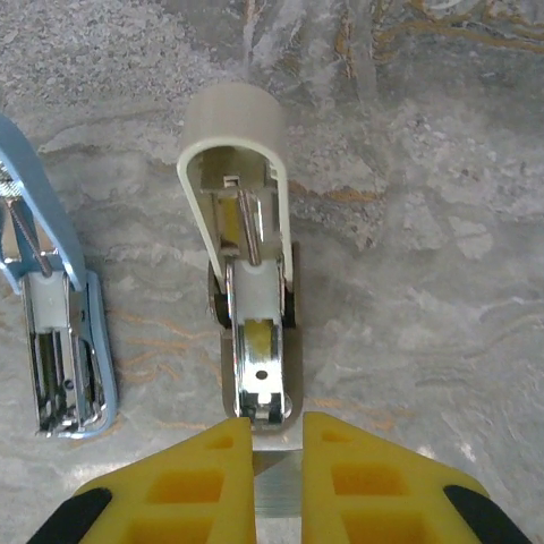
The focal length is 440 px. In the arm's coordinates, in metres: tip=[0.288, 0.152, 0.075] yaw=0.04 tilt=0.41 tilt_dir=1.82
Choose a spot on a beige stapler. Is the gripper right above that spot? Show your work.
Beige stapler: pixel (248, 285)
Where the gripper would land: (289, 379)
Error right in the picture ≈ -0.011 m
Error up in the picture ≈ 0.029 m
Picture right, in the arm's axes = (cos(yaw), sin(yaw)) = (cos(0.04), sin(0.04)) = (0.999, 0.040)
Picture up, in the arm's axes = (-sin(yaw), cos(yaw)) = (-0.040, 0.999)
Move = error right · picture right + error up · picture up = -0.011 · (0.999, 0.040) + 0.029 · (-0.040, 0.999) = (-0.012, 0.029) m
Goal = tip + move = (0.288, 0.152) + (-0.012, 0.029) = (0.276, 0.181) m
Distance to move = √((-0.012)² + 0.029²) = 0.031 m
Lined up (within 0.02 m)? 0.031 ≥ 0.02, so no
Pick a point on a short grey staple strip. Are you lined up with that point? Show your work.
Short grey staple strip: pixel (277, 499)
Where the gripper would land: (289, 379)
Error right in the picture ≈ -0.001 m
Error up in the picture ≈ -0.019 m
Picture right, in the arm's axes = (cos(yaw), sin(yaw)) = (cos(0.04), sin(0.04)) = (0.999, 0.040)
Picture up, in the arm's axes = (-sin(yaw), cos(yaw)) = (-0.040, 0.999)
Move = error right · picture right + error up · picture up = -0.001 · (0.999, 0.040) + (-0.019) · (-0.040, 0.999) = (0.000, -0.019) m
Goal = tip + move = (0.288, 0.152) + (0.000, -0.019) = (0.288, 0.133) m
Distance to move = √(0.000² + (-0.019)²) = 0.019 m
Lined up (within 0.02 m)? 0.019 < 0.02, so yes
